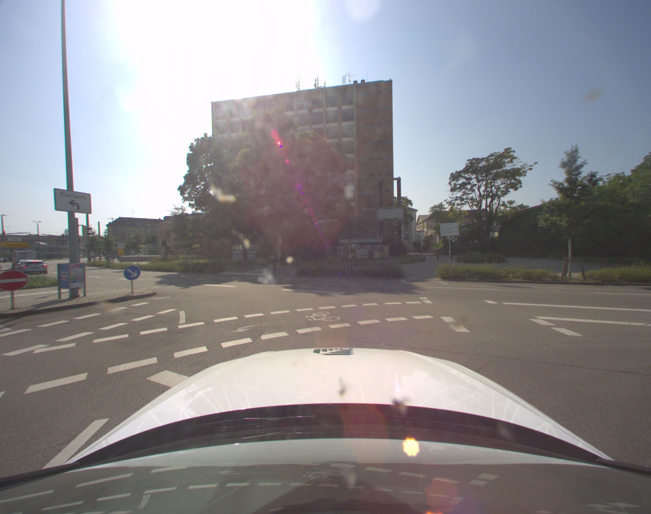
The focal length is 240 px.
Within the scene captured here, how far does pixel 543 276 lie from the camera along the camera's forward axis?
43.9ft

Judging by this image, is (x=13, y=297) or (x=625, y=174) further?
(x=625, y=174)

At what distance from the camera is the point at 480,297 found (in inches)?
340

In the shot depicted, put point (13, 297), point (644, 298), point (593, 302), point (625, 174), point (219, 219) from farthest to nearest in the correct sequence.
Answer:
point (219, 219)
point (625, 174)
point (13, 297)
point (644, 298)
point (593, 302)

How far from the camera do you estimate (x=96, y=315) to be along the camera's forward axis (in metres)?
6.74

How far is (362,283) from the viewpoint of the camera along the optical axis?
1320 cm

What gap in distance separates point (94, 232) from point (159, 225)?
103ft

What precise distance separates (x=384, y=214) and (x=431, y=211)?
24211mm

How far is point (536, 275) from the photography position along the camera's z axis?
1286cm

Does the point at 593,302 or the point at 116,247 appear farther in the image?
the point at 116,247

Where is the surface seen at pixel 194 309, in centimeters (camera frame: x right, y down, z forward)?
(-399, 156, 714)

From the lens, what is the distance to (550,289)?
10190mm

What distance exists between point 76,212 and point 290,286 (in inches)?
339

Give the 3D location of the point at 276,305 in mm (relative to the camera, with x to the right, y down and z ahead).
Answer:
(-1681, 1536, 7619)

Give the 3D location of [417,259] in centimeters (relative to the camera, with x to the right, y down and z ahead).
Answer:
(953, 45, 2649)

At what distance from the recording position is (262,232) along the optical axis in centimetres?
2862

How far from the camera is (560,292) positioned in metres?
9.50

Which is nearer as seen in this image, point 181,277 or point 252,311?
point 252,311

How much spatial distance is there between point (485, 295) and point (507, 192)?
37305mm

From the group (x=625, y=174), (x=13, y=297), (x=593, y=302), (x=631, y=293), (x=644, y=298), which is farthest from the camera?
(x=625, y=174)

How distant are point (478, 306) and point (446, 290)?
3212mm

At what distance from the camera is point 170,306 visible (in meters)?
7.69

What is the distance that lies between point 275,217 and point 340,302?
2273 centimetres
